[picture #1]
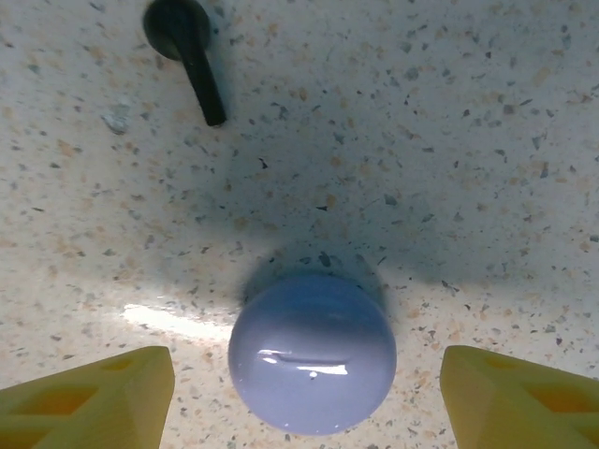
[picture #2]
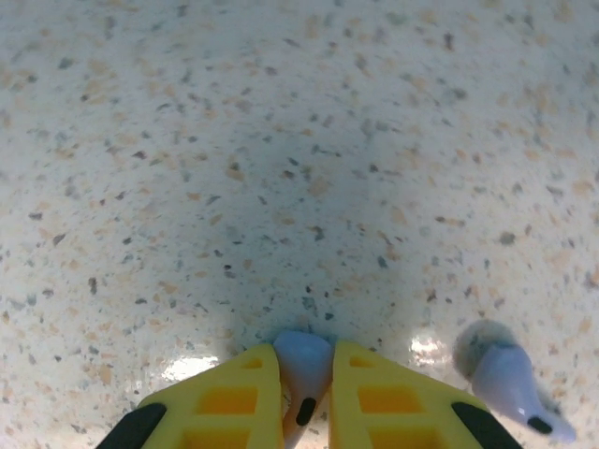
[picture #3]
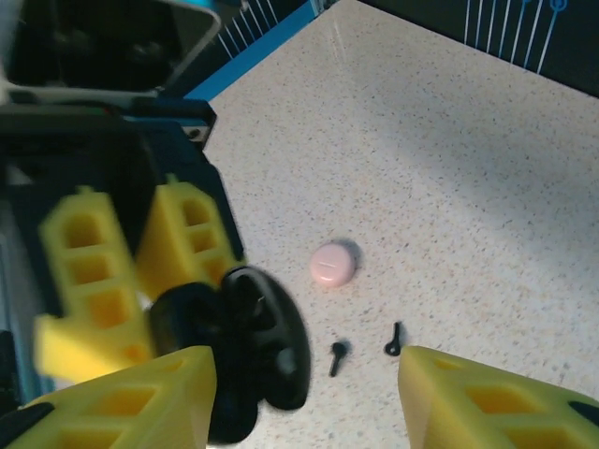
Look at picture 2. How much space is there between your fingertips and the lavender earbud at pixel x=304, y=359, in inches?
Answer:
0.3
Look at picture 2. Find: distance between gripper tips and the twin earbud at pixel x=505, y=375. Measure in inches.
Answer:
1.9
